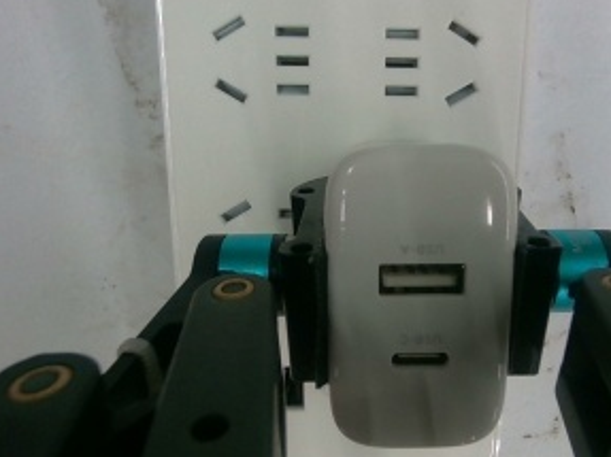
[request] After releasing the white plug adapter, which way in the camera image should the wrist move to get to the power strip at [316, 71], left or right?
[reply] left
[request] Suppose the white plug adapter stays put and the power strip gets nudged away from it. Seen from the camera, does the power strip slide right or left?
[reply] left
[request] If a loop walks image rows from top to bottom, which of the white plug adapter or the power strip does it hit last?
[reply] the white plug adapter
